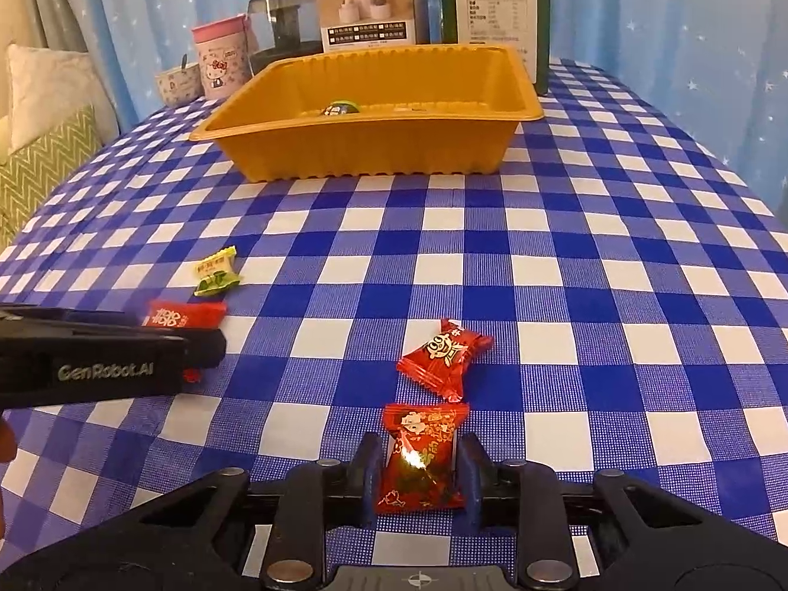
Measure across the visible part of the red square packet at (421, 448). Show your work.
Physical size: about 3.6 cm
Edges: (419, 510), (424, 406)
Size in pixels = sqrt((424 - 419)^2 + (510 - 406)^2) = 104 px
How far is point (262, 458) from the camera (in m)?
0.175
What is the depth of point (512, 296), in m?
0.234
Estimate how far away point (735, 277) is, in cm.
23.5
